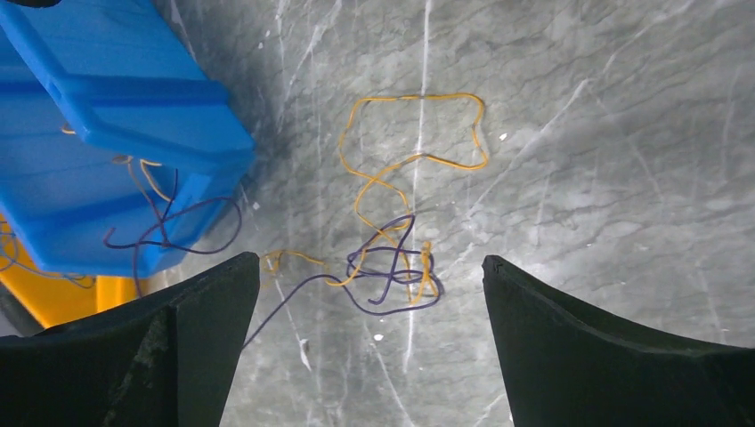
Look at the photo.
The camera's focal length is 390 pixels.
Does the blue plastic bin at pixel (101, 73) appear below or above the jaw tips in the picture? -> above
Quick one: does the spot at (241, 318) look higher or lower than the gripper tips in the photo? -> lower
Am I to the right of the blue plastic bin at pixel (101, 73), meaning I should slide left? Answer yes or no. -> yes
